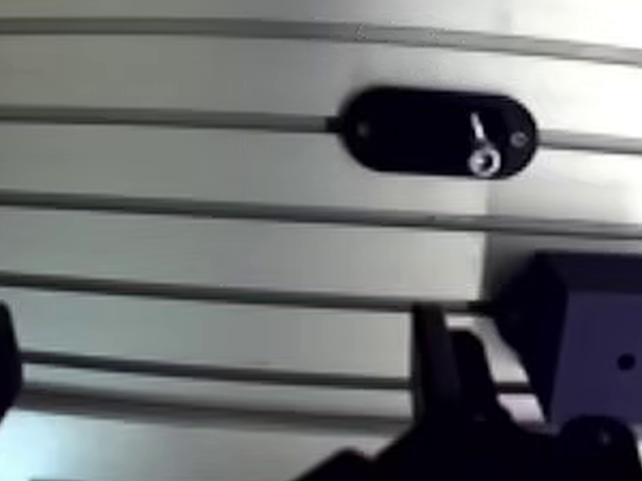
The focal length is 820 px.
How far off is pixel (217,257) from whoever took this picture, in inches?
18.2
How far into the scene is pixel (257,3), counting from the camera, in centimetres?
42.2
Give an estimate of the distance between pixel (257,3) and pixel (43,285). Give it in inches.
8.3
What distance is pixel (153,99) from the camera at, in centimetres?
43.8
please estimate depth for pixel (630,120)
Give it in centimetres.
43.2
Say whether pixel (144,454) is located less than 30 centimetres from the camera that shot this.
no
